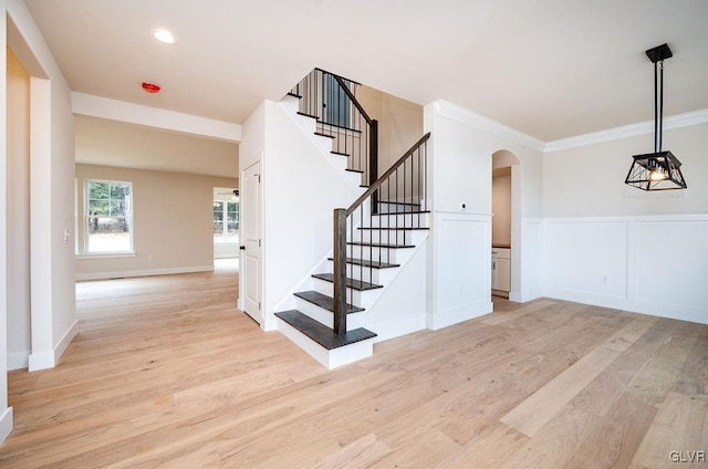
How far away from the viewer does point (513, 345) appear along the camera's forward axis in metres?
2.92

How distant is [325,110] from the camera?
4.58 m

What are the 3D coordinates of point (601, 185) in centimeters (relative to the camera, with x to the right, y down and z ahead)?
(369, -73, 443)

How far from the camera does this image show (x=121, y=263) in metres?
7.03

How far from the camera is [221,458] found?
1489 mm

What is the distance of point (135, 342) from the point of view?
300 cm

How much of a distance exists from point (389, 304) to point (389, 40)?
2405 millimetres

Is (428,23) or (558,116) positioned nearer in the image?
(428,23)

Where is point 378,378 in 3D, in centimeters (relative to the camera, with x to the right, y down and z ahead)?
(19, 111, 228)

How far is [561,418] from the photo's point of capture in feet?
5.94

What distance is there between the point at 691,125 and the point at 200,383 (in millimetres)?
6115

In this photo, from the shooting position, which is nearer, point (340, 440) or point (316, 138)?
point (340, 440)

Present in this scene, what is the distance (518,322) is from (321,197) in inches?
113

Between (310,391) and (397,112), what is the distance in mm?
4557

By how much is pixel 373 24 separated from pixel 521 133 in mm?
3300

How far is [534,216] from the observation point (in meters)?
4.86

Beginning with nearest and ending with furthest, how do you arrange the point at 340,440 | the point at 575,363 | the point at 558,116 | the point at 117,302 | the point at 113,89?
the point at 340,440 → the point at 575,363 → the point at 113,89 → the point at 558,116 → the point at 117,302

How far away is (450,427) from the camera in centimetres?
173

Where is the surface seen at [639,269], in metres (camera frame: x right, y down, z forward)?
(3.94, 0.48, 4.09)

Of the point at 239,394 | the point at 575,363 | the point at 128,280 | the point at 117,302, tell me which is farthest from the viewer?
the point at 128,280

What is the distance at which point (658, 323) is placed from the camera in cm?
360

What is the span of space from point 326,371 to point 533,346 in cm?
204

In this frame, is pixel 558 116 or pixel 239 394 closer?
pixel 239 394
